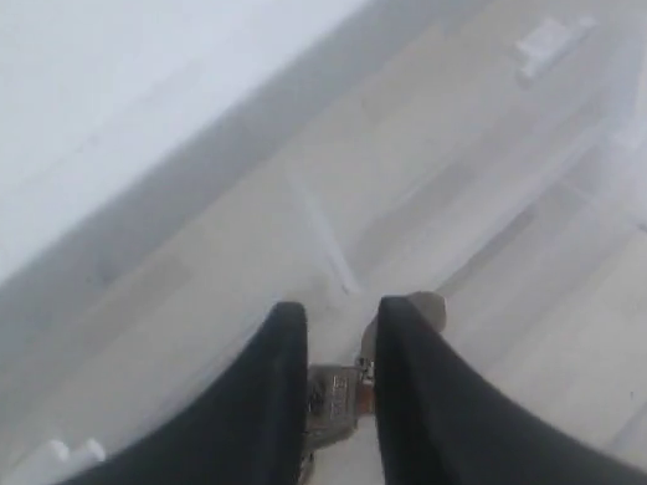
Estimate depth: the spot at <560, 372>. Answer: approx. 0.31 metres
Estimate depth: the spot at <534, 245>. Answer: approx. 0.35 metres
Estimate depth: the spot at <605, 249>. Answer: approx. 0.33 metres
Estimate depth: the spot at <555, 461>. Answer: approx. 0.07 metres
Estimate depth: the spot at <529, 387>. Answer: approx. 0.31 metres
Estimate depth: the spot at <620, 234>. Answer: approx. 0.34 metres
